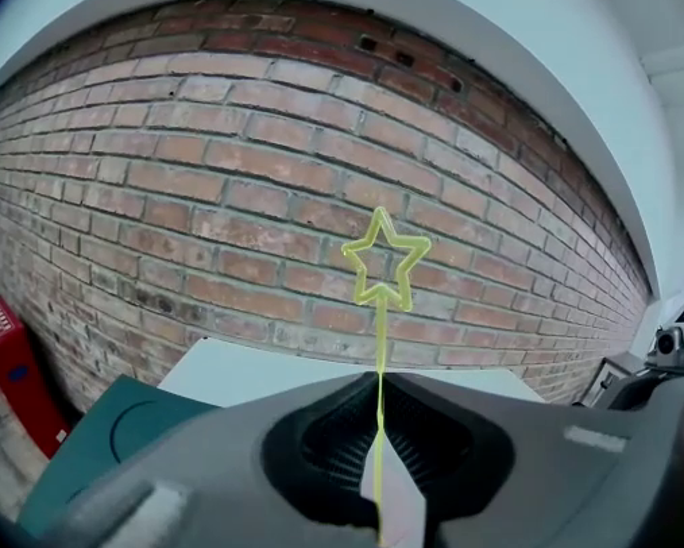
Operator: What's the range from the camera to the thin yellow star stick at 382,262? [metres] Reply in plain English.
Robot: In camera coordinates, the thin yellow star stick at 382,262 has a depth of 0.362 m.
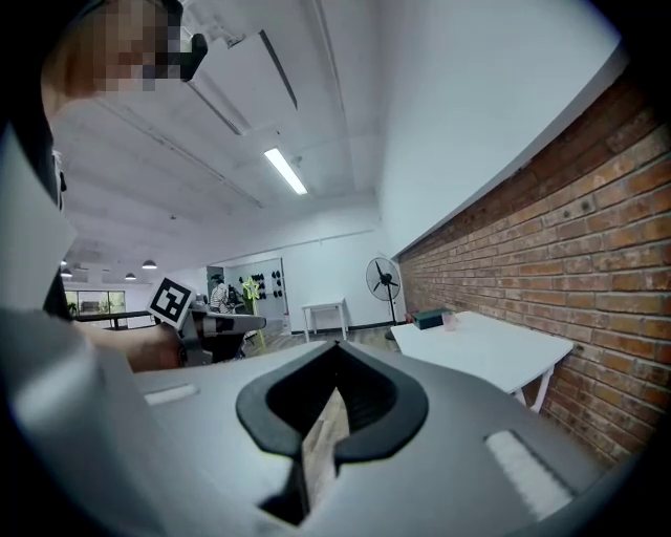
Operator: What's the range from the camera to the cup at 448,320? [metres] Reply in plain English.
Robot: In camera coordinates, the cup at 448,320 has a depth of 0.736 m.
